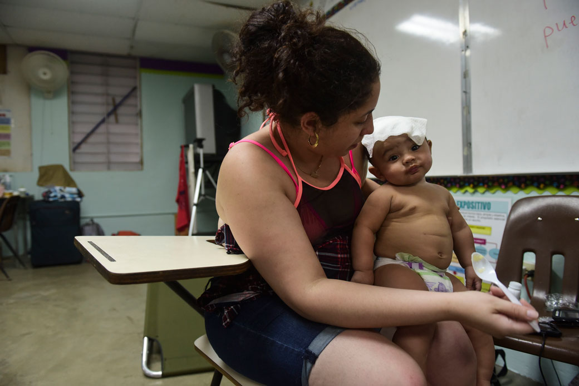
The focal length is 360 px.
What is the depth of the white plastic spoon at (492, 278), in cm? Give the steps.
Edges: (472, 252), (536, 332)
Actual span parallel to the image plane ≈ 19.7 cm
Apparent span = √((536 - 472)² + (332 - 252)²) = 102 px
Depth = focal length · actual span / apparent span = 360 · 19.7 / 102 = 69.5 cm
